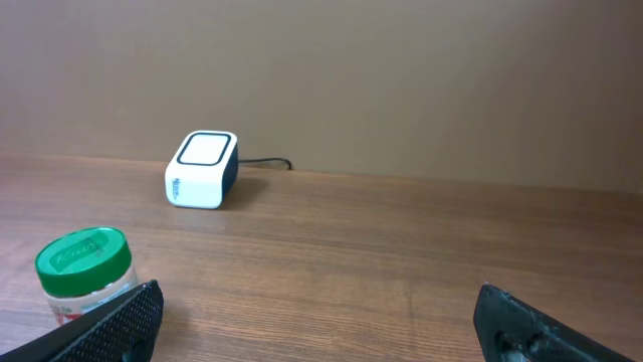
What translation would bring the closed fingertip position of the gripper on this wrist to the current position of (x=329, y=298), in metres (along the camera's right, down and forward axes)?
(0.011, 0.090, 0.249)

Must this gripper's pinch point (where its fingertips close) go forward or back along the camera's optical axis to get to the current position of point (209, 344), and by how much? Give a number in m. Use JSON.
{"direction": "forward", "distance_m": 0.194}

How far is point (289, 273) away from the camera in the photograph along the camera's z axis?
37.8cm

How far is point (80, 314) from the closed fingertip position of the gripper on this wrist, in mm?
263

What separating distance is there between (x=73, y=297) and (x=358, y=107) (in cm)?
47.5

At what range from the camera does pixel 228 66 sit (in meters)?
0.573

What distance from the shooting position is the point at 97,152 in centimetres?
67.6

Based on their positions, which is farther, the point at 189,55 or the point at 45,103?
the point at 45,103

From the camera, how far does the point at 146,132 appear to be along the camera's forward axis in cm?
64.5

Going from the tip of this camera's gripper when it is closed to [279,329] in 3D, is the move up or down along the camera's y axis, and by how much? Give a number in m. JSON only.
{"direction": "down", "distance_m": 0.106}

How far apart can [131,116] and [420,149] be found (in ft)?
1.838

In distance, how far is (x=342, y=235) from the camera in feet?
1.472

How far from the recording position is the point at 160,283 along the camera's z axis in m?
0.355

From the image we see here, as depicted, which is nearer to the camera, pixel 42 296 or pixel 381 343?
pixel 381 343

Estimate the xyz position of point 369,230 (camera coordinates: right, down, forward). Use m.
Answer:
(0.072, 0.072, 0.461)

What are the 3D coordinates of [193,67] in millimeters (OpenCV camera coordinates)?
(-224, -200, 580)

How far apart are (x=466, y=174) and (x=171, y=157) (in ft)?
1.915

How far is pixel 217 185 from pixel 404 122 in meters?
0.339

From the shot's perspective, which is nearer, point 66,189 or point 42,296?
point 42,296

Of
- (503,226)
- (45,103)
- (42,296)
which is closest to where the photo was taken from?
(42,296)

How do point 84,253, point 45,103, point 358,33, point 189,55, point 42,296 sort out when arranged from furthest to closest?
point 45,103 → point 189,55 → point 358,33 → point 42,296 → point 84,253

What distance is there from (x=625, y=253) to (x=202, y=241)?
0.558 meters

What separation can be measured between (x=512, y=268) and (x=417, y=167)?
266 millimetres

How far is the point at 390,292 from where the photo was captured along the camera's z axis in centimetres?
35.4

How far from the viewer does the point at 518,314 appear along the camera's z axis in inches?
2.95

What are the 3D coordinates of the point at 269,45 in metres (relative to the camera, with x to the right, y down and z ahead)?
(-0.083, -0.227, 0.551)

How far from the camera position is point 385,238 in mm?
444
